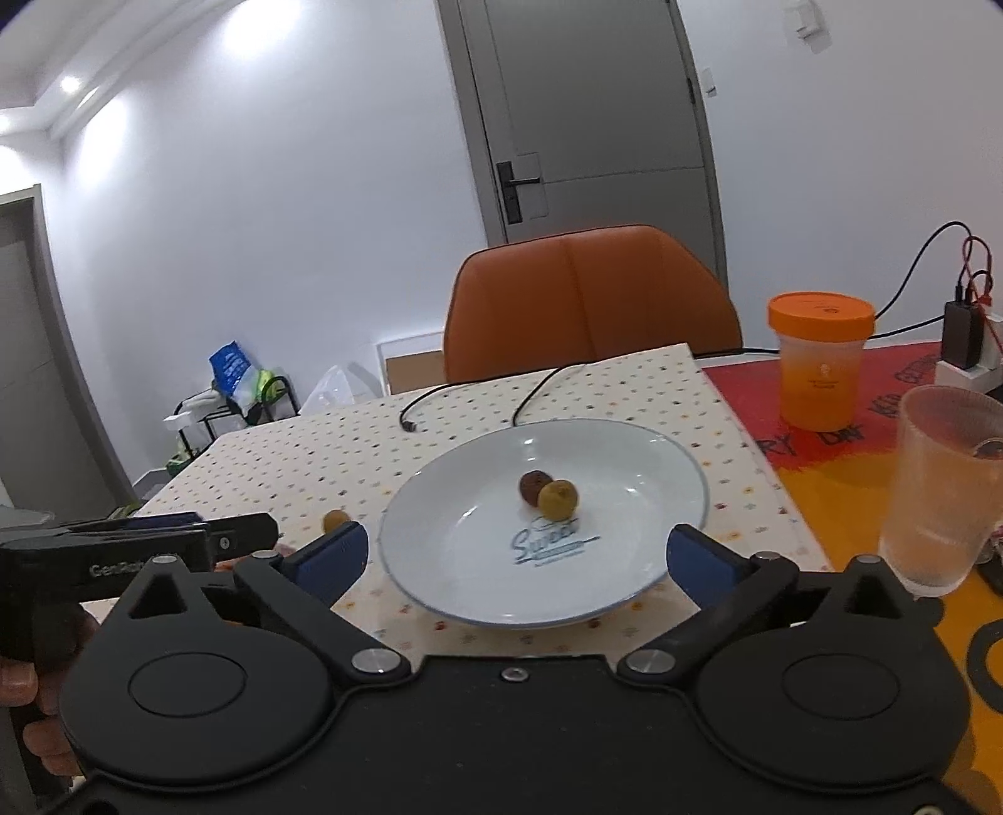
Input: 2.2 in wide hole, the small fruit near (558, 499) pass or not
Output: Yes.
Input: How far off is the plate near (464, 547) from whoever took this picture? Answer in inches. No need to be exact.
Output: 12 in.
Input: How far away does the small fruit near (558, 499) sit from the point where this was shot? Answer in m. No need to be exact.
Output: 0.31 m.
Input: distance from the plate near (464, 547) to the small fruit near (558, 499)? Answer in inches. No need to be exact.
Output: 3 in.
